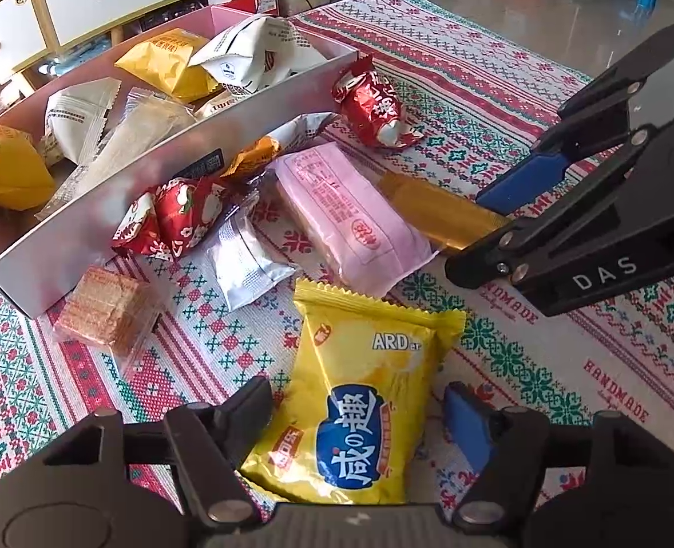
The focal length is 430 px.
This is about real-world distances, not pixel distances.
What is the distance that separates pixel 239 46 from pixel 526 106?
0.213 metres

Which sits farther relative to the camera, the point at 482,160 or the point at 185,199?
the point at 482,160

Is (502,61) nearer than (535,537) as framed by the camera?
No

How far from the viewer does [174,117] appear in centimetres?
26.2

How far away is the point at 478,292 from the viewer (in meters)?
0.186

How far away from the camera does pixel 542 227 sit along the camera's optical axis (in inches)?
4.94

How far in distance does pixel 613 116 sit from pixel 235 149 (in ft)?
0.621

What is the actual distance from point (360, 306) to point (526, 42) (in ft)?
4.656

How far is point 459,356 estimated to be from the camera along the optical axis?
0.168m

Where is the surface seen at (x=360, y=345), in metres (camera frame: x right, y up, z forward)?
(0.007, -0.023, 0.136)

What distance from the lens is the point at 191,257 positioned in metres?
0.205

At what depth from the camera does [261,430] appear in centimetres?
12.5

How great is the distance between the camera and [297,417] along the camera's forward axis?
0.128m

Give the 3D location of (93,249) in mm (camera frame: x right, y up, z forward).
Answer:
(-126, 13, 195)

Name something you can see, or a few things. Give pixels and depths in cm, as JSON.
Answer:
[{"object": "yellow snack bag", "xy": [365, 396], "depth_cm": 12.6}]

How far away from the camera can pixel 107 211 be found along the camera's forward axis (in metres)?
0.189

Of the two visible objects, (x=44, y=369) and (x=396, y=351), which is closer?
(x=396, y=351)

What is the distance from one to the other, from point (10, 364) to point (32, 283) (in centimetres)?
4.7
